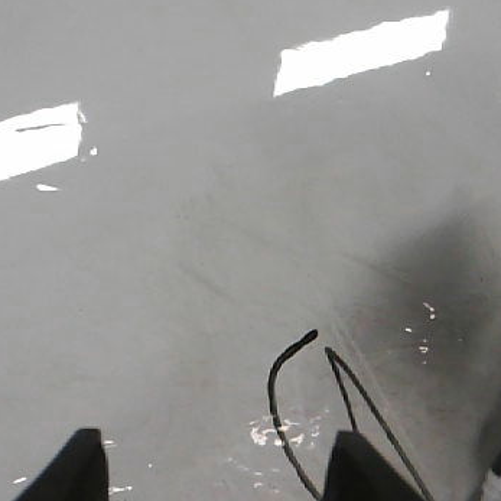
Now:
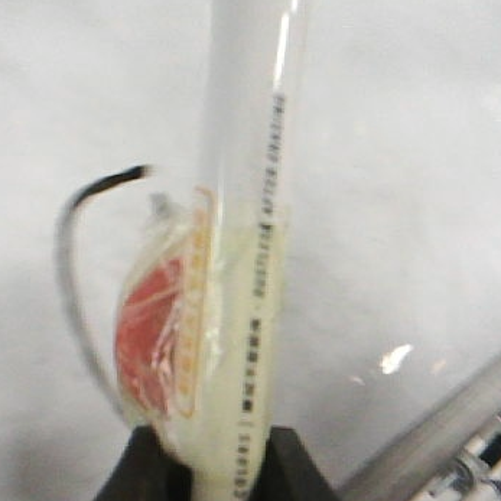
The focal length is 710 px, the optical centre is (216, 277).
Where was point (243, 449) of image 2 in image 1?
moved
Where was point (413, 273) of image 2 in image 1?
out of view
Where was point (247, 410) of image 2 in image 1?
moved
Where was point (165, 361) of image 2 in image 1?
hidden
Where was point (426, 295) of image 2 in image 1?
out of view
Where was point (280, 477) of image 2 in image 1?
on the gripper
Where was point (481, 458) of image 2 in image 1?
out of view
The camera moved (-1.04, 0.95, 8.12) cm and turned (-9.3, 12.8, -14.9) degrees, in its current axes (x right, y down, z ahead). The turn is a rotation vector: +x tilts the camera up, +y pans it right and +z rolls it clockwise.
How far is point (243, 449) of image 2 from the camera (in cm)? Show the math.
Match in image 1: it moved, so can't triangulate
Estimated depth: about 10.1 cm
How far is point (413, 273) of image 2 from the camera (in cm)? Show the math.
Match in image 1: out of view, so can't triangulate
Estimated depth: about 28.5 cm
